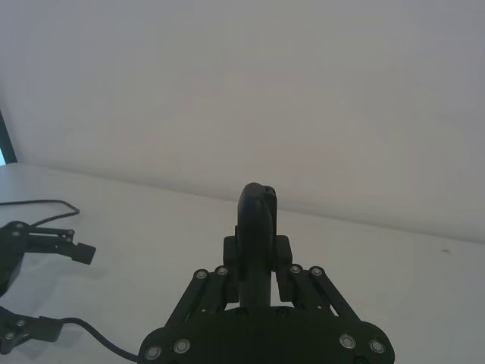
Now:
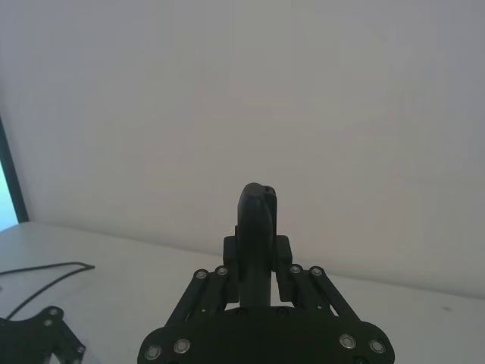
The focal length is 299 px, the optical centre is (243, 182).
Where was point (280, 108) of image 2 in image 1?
[286, 35]
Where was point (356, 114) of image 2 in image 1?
[369, 43]
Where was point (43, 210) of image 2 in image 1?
[31, 151]
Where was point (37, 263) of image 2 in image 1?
[25, 200]
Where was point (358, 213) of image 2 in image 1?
[363, 155]
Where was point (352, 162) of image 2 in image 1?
[360, 98]
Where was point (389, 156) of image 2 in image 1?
[401, 91]
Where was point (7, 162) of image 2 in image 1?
out of view
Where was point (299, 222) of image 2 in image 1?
[300, 164]
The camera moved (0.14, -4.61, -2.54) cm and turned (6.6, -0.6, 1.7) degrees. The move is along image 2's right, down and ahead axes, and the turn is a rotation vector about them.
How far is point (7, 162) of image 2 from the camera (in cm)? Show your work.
Same point in image 1: out of view, so can't triangulate
Depth by eye: about 67.9 cm
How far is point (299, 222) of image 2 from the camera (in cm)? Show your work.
Same point in image 1: (300, 164)
Lens distortion: small
Corrected for the turn = (300, 164) rotated by (-6.6, 0.6, -1.7) degrees = (303, 197)
Disparity in y = 197 - 222 = -25 px
Pixels from centre = 197 - 182 = 15 px
Depth = (focal length * move down - pixels from centre * move ahead) / disparity = (299 * (-4.61) - 15 * (-2.54)) / (-25) = (-1378.39 - (-38.1)) / (-25) = -1340.29 / (-25) = 53.6 cm
